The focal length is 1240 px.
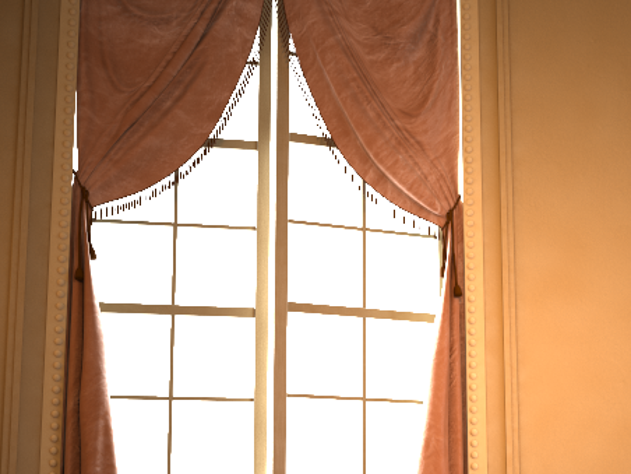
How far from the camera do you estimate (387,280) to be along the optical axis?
14.8 ft

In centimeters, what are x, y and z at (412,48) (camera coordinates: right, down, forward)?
(35, -67, 455)

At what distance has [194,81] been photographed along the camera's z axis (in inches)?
174

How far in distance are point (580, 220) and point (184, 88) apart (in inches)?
56.1

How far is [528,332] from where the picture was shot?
13.8 ft

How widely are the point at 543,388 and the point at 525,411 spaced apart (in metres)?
0.10

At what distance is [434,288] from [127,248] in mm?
1087

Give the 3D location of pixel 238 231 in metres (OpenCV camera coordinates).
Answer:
(-0.27, -0.02, 4.55)

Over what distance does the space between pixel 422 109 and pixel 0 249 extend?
1.48m

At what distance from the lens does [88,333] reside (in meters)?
4.03

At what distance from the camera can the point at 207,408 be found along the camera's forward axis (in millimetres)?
4342

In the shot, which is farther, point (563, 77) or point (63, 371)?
point (563, 77)

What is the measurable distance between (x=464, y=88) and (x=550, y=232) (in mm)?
615

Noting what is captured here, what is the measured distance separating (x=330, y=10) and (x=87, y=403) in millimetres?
1671

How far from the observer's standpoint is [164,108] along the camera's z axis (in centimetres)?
440

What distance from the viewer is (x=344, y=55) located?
4548mm

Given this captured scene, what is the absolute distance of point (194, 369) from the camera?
173 inches

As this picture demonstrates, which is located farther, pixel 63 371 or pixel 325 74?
pixel 325 74

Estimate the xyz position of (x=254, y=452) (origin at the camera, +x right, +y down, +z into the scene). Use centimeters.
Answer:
(-21, 74, 429)

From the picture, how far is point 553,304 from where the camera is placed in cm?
421
